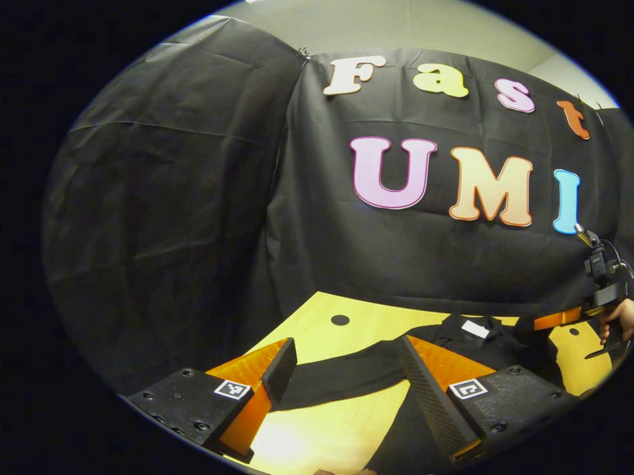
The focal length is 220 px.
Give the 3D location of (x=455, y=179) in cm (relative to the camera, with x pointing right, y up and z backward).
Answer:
(47.6, 24.0, -59.0)

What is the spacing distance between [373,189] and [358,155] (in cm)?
16.5

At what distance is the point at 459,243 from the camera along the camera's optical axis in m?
0.628

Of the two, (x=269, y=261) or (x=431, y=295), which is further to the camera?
(x=269, y=261)

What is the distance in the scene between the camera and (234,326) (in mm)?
736

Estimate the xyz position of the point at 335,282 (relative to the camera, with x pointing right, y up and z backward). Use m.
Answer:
(0.077, -0.216, -0.870)

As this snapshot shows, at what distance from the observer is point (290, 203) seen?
0.887 metres

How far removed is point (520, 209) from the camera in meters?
0.488

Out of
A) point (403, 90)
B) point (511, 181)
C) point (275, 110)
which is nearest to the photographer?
point (511, 181)

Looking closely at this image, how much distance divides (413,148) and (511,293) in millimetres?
795

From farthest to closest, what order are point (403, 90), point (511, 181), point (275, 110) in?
1. point (275, 110)
2. point (403, 90)
3. point (511, 181)

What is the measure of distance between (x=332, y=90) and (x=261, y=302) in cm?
114.6

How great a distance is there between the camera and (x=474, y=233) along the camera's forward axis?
23.40 inches

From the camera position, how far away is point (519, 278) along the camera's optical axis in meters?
0.529

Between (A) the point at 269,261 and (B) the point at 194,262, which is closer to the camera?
(B) the point at 194,262

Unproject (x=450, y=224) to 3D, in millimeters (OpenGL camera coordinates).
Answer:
(467, 54, -630)

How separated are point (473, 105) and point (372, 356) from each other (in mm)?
1036

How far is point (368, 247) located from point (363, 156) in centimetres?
39.8

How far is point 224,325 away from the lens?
68.3cm

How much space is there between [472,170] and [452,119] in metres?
0.246

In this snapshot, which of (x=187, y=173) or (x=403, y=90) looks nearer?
(x=187, y=173)

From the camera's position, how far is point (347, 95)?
27.72 inches

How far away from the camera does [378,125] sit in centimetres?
67.6
